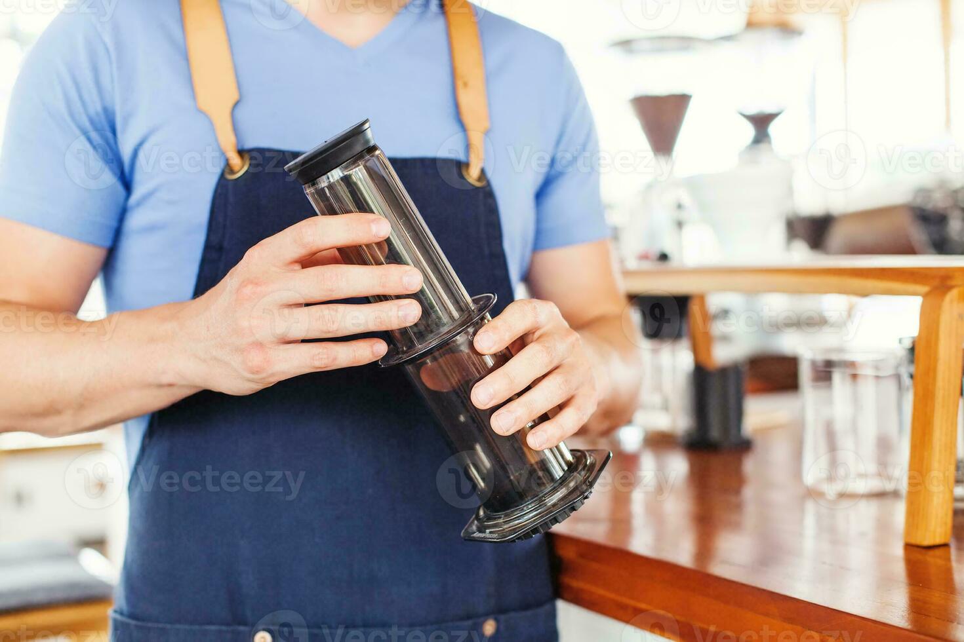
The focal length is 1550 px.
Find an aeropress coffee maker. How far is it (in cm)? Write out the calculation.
Pixel: (446, 348)
Opposite edges: (330, 141), (547, 527)
Size in the image = √((547 - 330)² + (527 - 141)²) = 443 px
Actual size ≈ 26.0 cm
Distance from the camera = focal length · actual size / size in the image = 1550 · 26.0 / 443 = 91.0 cm
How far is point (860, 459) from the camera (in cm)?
126.5
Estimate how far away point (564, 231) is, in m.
1.193
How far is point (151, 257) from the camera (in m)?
1.044
